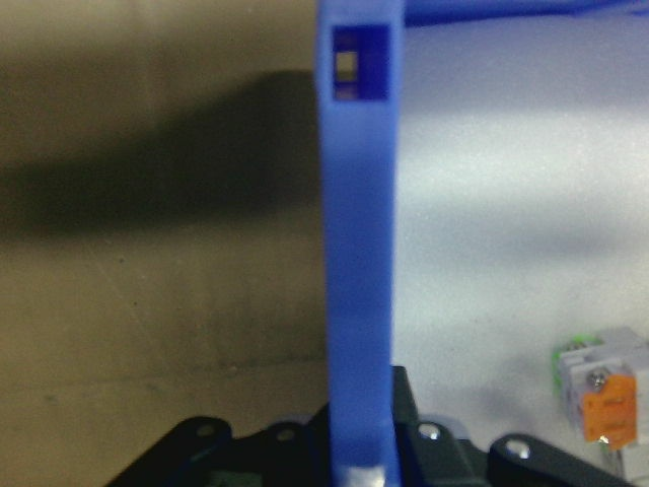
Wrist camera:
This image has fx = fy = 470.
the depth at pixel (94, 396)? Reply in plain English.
Around 27.2 cm.
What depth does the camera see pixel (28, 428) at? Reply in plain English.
That's 27.4 cm.
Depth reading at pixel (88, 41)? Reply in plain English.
About 21.5 cm.
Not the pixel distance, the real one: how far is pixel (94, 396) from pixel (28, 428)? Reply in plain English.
Close to 4.5 cm.
